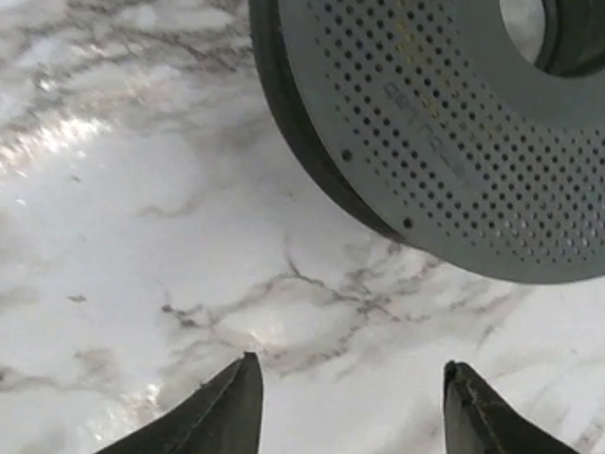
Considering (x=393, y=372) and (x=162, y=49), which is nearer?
(x=162, y=49)

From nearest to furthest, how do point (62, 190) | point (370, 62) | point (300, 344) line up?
1. point (370, 62)
2. point (62, 190)
3. point (300, 344)

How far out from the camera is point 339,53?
0.215 m

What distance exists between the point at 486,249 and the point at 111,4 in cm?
16.0

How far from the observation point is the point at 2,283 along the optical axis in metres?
0.265

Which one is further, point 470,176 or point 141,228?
point 141,228

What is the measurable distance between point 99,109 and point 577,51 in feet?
0.612

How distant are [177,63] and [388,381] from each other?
158 millimetres

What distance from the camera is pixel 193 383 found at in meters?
0.284

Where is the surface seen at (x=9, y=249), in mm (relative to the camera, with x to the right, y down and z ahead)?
(-106, 9, 265)

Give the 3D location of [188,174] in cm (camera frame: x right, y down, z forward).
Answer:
(-4.3, -2.0, 27.5)

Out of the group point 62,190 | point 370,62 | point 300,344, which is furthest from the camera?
point 300,344

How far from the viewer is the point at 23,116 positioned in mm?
261

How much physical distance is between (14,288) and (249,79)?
11.8 centimetres

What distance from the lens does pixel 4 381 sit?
0.269 metres

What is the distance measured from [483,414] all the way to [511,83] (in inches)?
5.89

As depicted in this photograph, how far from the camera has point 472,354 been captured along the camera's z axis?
12.17 inches

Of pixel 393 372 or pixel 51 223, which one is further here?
pixel 393 372

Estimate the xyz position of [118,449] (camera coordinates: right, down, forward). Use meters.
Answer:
(-0.026, 0.031, 0.097)

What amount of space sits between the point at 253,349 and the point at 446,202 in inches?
4.29

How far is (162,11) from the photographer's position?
266 mm

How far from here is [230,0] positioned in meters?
0.271

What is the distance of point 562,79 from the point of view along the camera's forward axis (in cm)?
23.2
